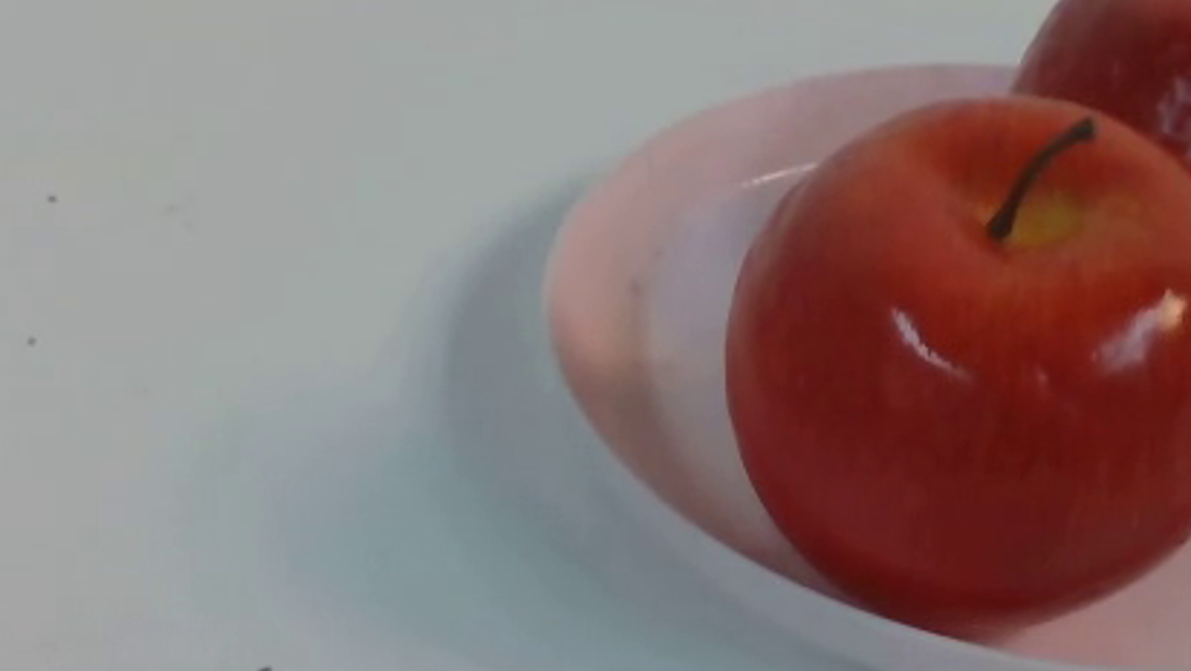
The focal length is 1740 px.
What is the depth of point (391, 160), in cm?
38.9
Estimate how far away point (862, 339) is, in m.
0.24
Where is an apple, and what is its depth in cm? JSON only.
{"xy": [1001, 336], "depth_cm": 23.5}
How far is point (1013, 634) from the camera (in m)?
0.28
